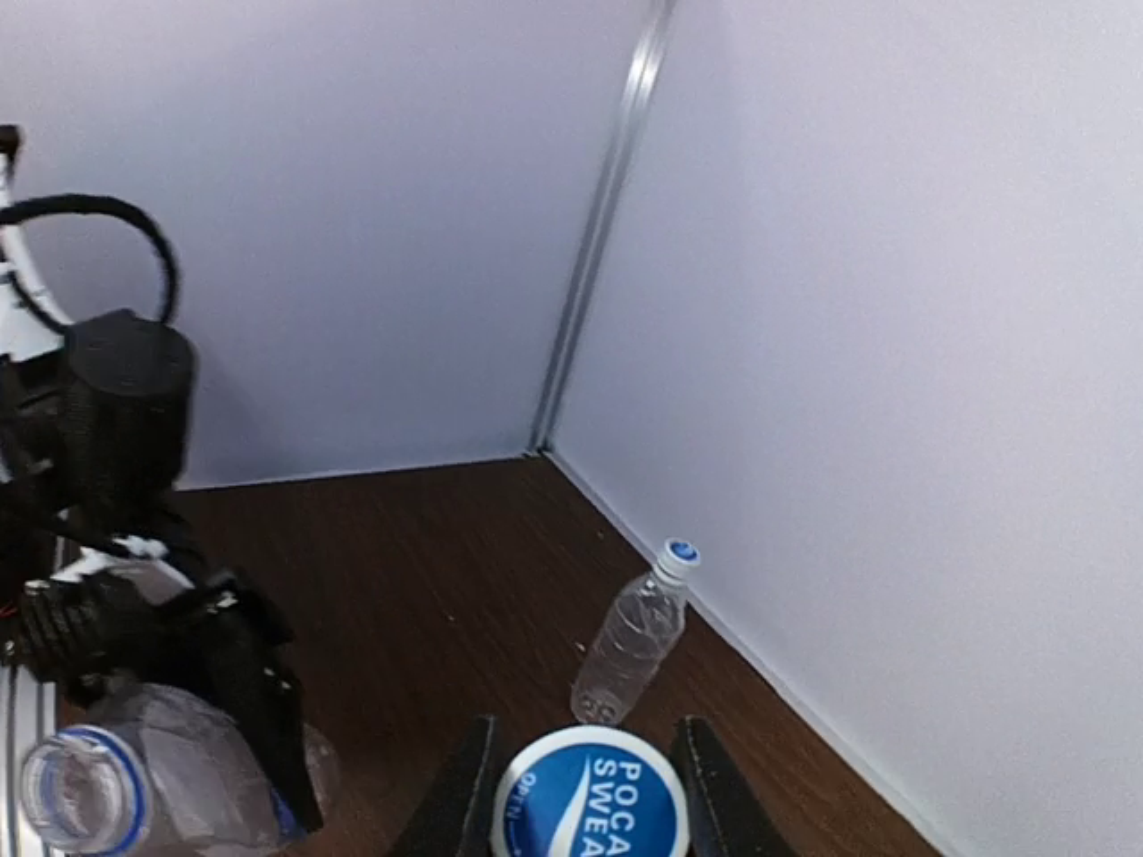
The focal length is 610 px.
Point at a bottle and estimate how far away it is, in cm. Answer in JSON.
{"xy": [645, 624], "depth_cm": 45.8}
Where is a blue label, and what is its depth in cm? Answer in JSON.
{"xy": [590, 802], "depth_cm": 7.3}
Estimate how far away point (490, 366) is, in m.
0.895
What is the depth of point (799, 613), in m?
0.640
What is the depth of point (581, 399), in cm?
93.8
